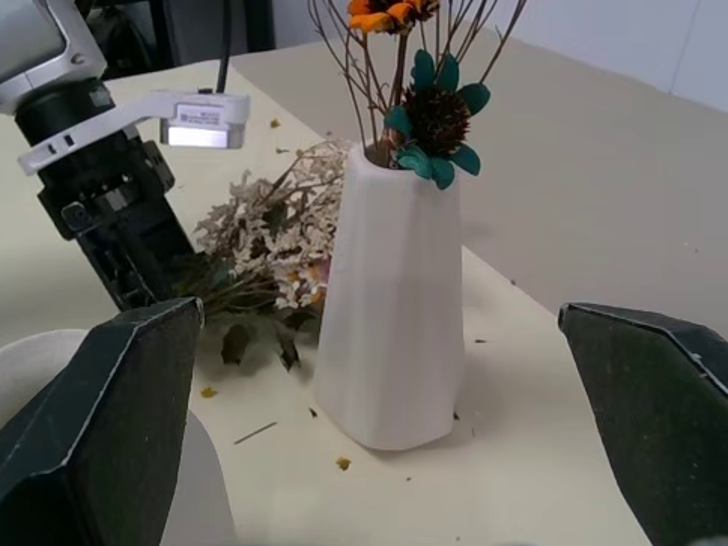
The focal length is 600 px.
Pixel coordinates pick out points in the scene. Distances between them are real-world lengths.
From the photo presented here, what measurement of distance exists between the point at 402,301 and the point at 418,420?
0.222 ft

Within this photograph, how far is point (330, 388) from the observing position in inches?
11.36

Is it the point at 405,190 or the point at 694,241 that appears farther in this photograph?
the point at 694,241

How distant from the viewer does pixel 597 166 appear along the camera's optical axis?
1.797ft

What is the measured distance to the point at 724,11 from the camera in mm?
598

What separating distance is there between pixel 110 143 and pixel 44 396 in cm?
24.8

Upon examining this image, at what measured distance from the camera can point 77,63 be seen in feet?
0.905

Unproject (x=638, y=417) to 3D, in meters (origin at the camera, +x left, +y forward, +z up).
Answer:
(-0.038, 0.084, -0.020)

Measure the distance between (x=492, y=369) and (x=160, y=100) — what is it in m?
0.224

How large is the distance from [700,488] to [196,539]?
13.3 cm

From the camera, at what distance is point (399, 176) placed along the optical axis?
0.735ft

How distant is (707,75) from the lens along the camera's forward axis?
0.632m

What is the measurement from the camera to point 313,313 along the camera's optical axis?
0.336m

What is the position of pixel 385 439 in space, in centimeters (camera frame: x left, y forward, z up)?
(-1.0, 28.4, -7.9)

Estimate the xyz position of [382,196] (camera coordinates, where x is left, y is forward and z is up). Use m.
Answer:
(-0.007, 0.227, 0.029)

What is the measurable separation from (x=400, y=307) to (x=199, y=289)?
0.442 ft

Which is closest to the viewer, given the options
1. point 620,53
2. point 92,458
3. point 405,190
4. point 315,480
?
point 92,458

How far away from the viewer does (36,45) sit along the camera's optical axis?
0.880ft

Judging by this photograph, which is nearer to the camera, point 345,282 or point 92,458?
point 92,458

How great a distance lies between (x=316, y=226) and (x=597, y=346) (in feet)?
0.835

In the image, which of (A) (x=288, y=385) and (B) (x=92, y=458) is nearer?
(B) (x=92, y=458)

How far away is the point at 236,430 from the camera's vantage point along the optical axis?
1.005ft

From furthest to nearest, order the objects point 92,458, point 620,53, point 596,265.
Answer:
1. point 620,53
2. point 596,265
3. point 92,458
